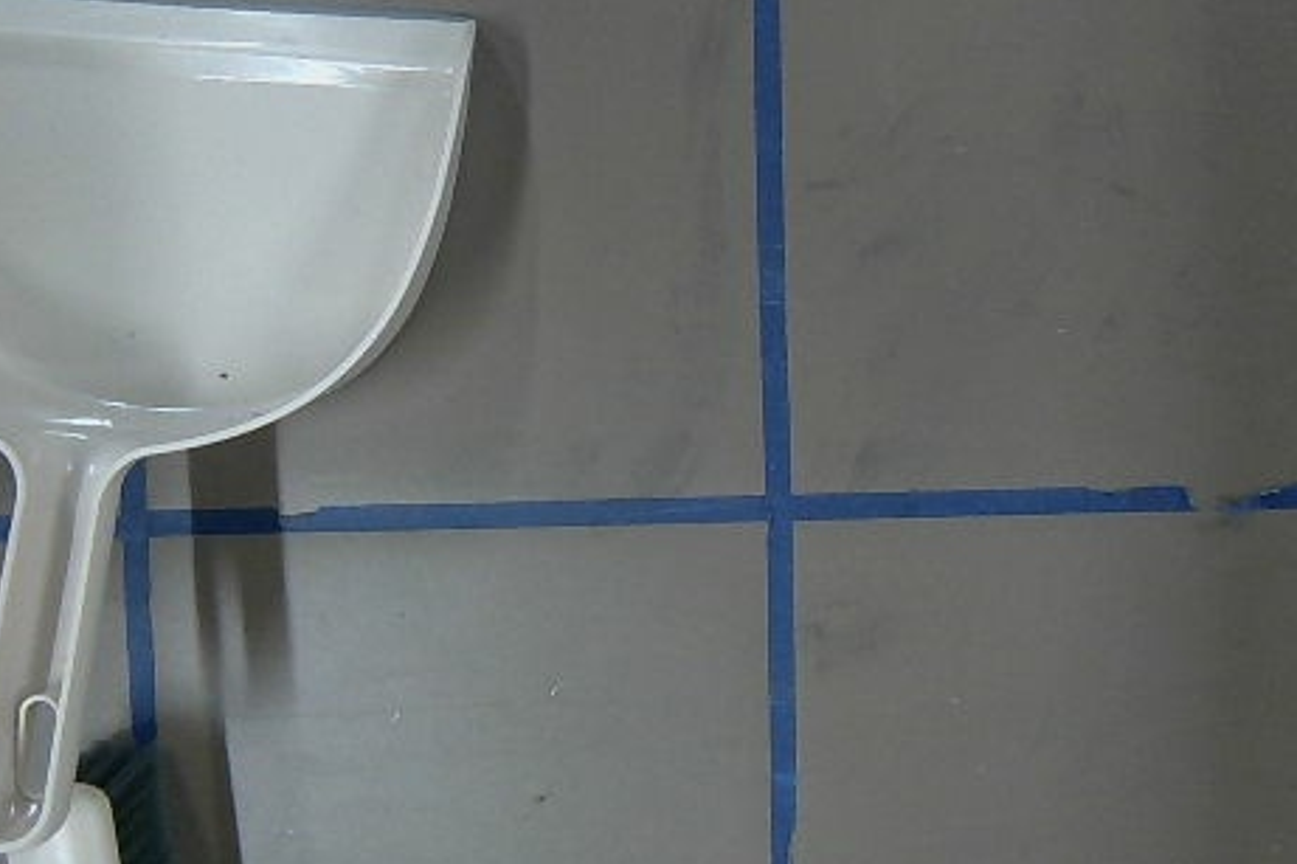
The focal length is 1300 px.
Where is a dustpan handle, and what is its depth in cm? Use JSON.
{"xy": [54, 569], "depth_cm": 42.0}
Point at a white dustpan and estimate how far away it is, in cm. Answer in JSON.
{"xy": [122, 229], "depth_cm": 48.5}
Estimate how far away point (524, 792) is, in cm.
49.7
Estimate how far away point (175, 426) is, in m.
0.46
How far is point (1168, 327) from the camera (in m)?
0.48
